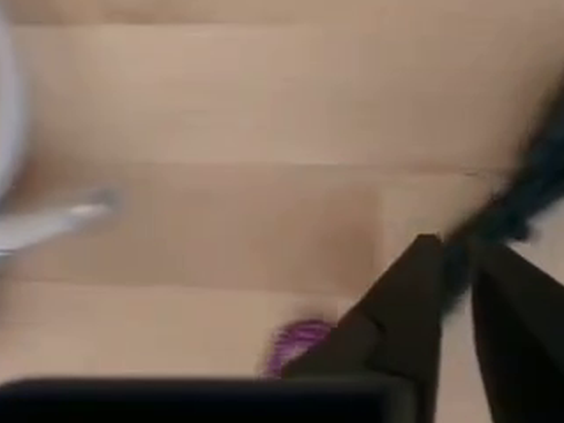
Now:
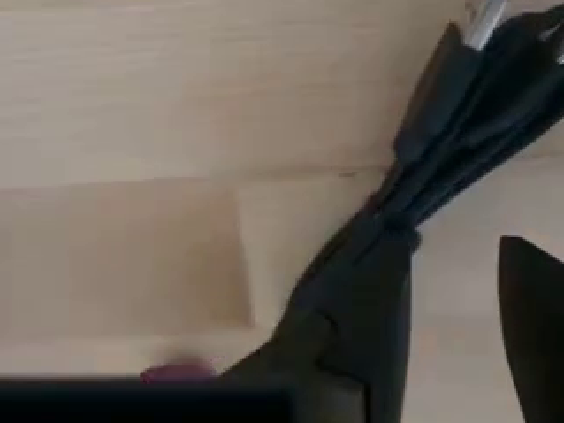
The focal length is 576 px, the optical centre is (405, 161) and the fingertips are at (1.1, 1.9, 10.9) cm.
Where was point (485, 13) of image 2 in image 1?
out of view
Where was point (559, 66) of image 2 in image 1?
out of view
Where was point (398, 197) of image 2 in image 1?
[519, 194]
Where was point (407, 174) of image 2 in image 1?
[527, 177]
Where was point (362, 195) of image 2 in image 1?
[486, 192]
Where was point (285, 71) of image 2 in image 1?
[435, 84]
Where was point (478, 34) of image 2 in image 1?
out of view
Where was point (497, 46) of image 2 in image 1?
out of view
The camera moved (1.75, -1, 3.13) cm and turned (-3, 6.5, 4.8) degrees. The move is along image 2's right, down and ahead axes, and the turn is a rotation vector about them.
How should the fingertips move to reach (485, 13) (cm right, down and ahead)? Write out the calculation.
Match in image 1: out of view, so can't triangulate
Depth by eye ~ 13.4 cm
Right of the camera = (x - centre x) * depth / focal length = (485 - 405) * 13.4 / 576 = 1.9 cm
Down from the camera = (y - centre y) * depth / focal length = (13 - 161) * 13.4 / 576 = -3.4 cm
Offset = (right, down, depth) - fingertips = (1.9, -3.4, 13.4) - (1.1, 1.9, 10.9) = (0.8, -5.3, 2.5) cm
Would the fingertips close on that exact spot? no
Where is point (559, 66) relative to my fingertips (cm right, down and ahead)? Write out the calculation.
Match in image 1: out of view, so can't triangulate
Depth by eye ~ 13.3 cm
Right of the camera = (x - centre x) * depth / focal length = (559 - 405) * 13.3 / 576 = 3.6 cm
Down from the camera = (y - centre y) * depth / focal length = (66 - 161) * 13.3 / 576 = -2.2 cm
Offset = (right, down, depth) - fingertips = (3.6, -2.2, 13.3) - (1.1, 1.9, 10.9) = (2.5, -4.1, 2.4) cm
Would the fingertips close on that exact spot? no
